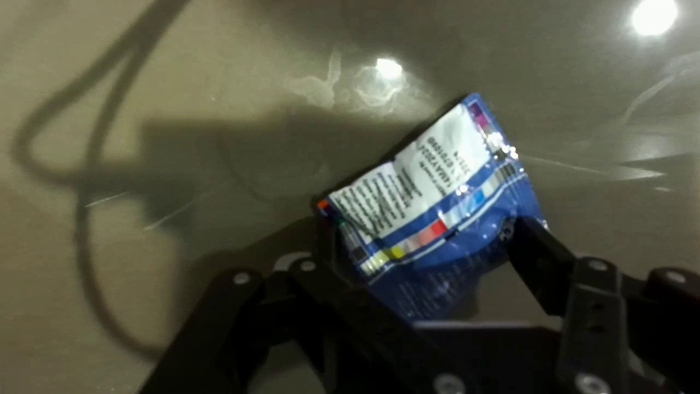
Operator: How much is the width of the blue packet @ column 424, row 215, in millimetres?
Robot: It measures about 77 mm.
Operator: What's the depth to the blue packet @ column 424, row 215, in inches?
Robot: Roughly 6.1 in.
